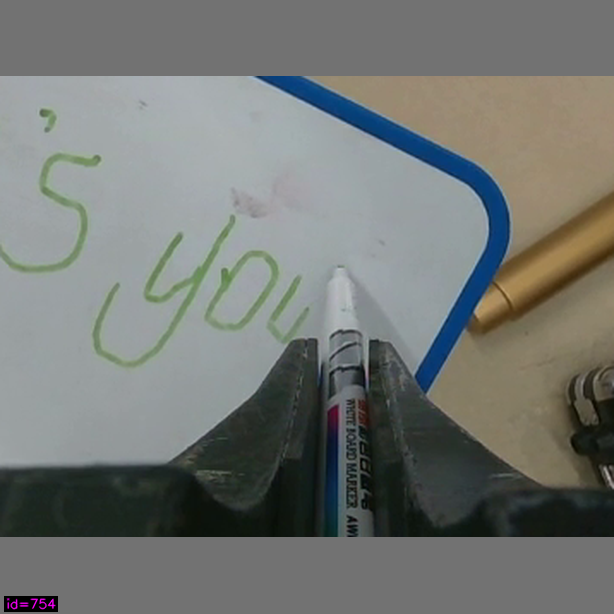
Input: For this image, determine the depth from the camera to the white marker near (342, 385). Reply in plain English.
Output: Depth: 0.131m.
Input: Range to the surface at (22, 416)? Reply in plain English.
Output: I'd say 0.223m.
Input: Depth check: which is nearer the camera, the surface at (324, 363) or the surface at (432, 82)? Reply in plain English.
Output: That's the surface at (324, 363).
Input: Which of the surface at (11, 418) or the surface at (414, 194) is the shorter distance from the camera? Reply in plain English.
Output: It's the surface at (414, 194).
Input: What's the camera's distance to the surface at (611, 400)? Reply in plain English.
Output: It's 0.329m away.
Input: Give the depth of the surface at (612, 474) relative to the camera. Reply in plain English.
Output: Close to 0.344m.
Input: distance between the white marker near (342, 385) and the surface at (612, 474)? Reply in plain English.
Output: Around 0.272m.
